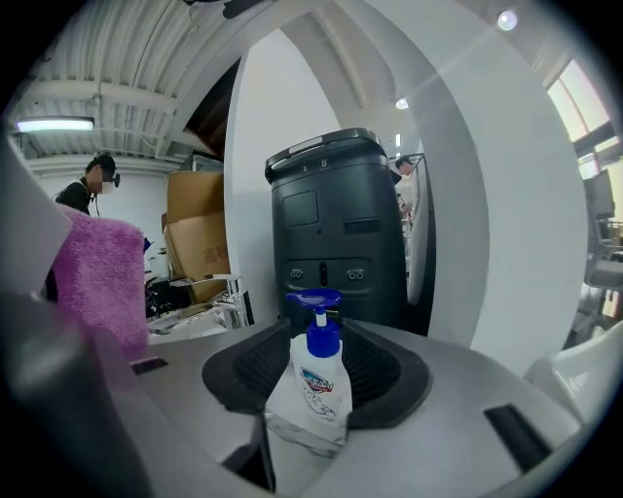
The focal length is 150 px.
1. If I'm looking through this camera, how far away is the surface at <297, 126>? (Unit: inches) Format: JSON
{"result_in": 43.5}
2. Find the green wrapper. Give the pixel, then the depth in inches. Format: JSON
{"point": null, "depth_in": null}
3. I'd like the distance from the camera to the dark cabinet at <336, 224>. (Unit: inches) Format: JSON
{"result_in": 19.1}
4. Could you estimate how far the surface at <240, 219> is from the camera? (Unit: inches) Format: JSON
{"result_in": 26.6}
